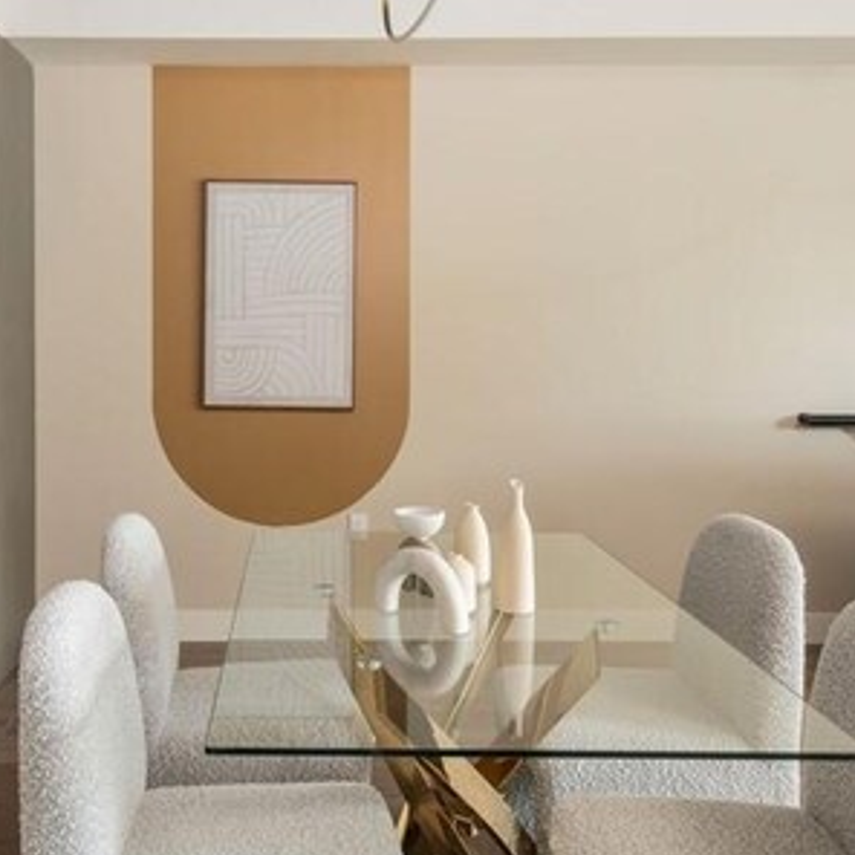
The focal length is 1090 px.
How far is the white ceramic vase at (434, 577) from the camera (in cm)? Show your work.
Opposite edges: (373, 597), (472, 597)
Actual size ≈ 18.1 cm
Size in pixels = 472 - 373 = 99 px
Distance from the camera = focal length * actual size / size in pixels = 1090 * 18.1 / 99 = 199.3 cm
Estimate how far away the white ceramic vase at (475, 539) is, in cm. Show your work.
Opposite edges: (474, 503), (478, 585)
Actual size ≈ 16.6 cm
Size in pixels = sqrt((478 - 474)^2 + (585 - 503)^2) = 82 px
Distance from the camera = focal length * actual size / size in pixels = 1090 * 16.6 / 82 = 220.7 cm
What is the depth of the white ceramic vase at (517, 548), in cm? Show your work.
Opposite edges: (515, 478), (515, 616)
Actual size ≈ 26.2 cm
Size in pixels = 616 - 478 = 138 px
Distance from the camera = focal length * actual size / size in pixels = 1090 * 26.2 / 138 = 206.9 cm
